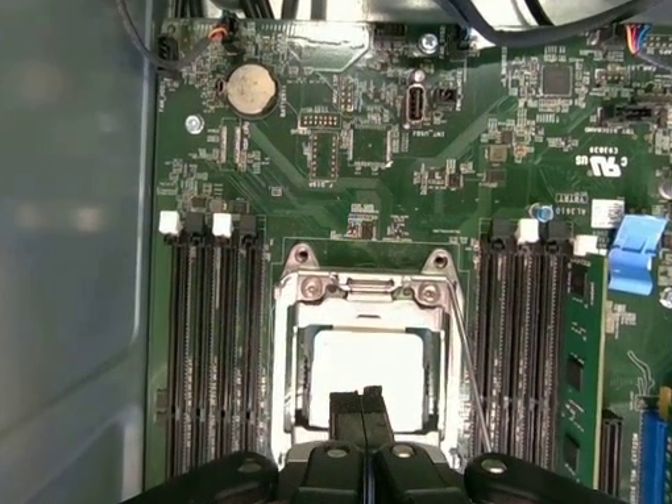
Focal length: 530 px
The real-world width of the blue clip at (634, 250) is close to 16 mm.
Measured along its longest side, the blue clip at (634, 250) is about 31 mm.
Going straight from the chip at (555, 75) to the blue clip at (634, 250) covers 76 mm.
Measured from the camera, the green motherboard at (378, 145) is 212 mm away.
